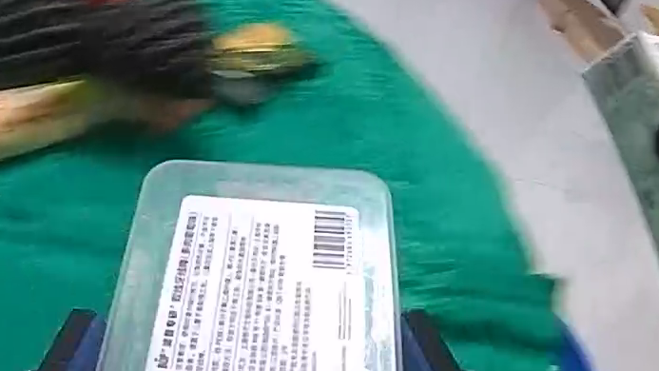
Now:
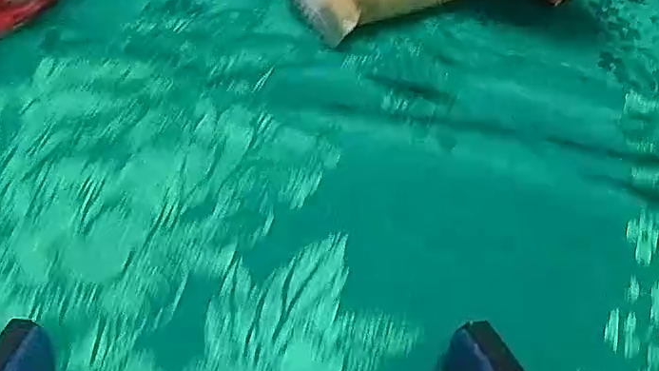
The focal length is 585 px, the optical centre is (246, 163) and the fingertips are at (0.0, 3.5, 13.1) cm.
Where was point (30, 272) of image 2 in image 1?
out of view
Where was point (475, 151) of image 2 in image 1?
[48, 259]
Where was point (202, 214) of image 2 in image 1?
out of view
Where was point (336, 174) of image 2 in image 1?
out of view
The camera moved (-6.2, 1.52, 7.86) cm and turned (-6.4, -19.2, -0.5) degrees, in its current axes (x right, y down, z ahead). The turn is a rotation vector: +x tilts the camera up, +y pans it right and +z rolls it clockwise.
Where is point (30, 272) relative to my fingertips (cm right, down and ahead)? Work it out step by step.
Match in image 1: out of view, so can't triangulate
Estimated depth ≈ 12.9 cm
Right of the camera ≈ -5.1 cm
Down from the camera ≈ 2.5 cm
Offset = (right, down, depth) − fingertips = (-5.1, 2.5, 12.9) − (0.0, 3.5, 13.1) = (-5.1, -1.0, -0.2) cm
Would the fingertips close on that exact spot? no
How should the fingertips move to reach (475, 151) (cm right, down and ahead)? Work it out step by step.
Match in image 1: (48, 259)
Lens distortion: too large to triangulate
Estimated depth ≈ 15.0 cm
Right of the camera ≈ 6.2 cm
Down from the camera ≈ -0.3 cm
Offset = (right, down, depth) − fingertips = (6.2, -0.3, 15.0) − (0.0, 3.5, 13.1) = (6.2, -3.8, 1.9) cm
Would the fingertips close on that exact spot? no
